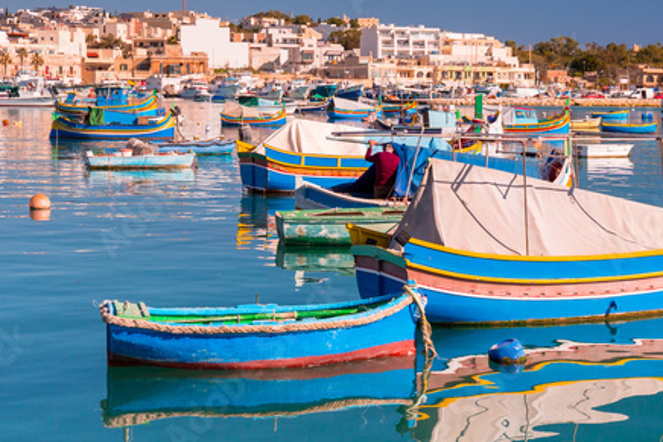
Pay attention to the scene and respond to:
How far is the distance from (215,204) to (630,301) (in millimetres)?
21472

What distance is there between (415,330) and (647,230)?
491 centimetres

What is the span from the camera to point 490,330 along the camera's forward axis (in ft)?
58.6

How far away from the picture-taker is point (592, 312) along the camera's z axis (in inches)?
716

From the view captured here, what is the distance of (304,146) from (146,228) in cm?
895

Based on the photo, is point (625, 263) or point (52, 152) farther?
point (52, 152)

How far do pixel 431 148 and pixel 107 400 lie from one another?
2136cm

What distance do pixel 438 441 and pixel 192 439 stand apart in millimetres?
3016

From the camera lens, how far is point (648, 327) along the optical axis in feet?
60.7

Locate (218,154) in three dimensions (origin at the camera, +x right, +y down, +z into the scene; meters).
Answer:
(-6.32, -3.75, 56.71)

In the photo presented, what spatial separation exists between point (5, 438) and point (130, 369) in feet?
9.23

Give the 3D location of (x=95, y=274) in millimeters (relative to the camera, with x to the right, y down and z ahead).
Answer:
(-5386, 1201, 23286)

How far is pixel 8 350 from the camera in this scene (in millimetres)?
16511

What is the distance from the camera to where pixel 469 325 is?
17913 mm

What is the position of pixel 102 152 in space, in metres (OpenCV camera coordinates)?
(-11.62, -3.49, 51.60)

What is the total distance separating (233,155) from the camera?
5712cm

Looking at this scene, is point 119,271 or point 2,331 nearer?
point 2,331

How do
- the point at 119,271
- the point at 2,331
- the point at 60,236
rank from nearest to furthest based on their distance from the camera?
the point at 2,331, the point at 119,271, the point at 60,236

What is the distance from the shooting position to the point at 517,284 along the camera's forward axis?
17.6 m

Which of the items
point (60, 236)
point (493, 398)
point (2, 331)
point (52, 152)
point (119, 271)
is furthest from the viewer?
point (52, 152)

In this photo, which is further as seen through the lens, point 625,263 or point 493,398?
point 625,263

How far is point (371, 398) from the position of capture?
1425 cm

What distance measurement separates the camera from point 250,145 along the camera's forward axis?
132ft
